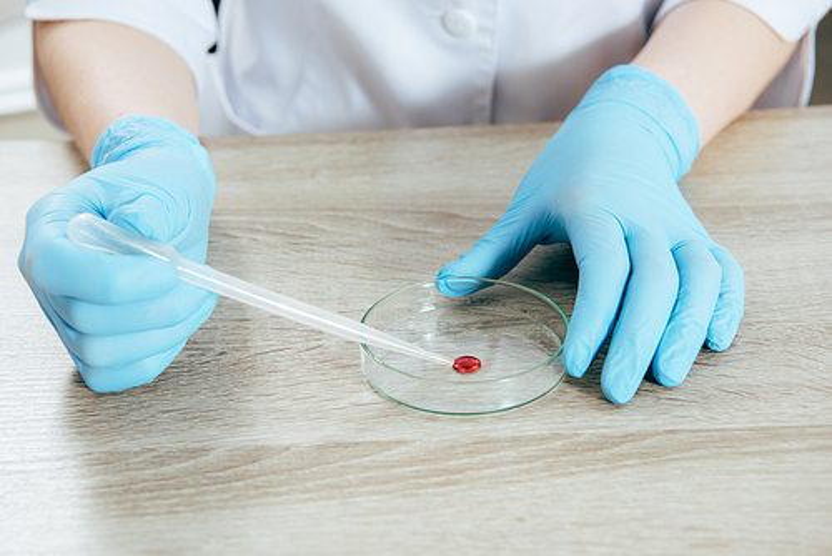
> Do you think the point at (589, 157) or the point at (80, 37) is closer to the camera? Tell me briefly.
Looks like the point at (589, 157).
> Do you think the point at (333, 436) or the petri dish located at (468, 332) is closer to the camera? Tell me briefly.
Looks like the point at (333, 436).
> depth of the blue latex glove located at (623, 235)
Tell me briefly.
About 41.5 centimeters.
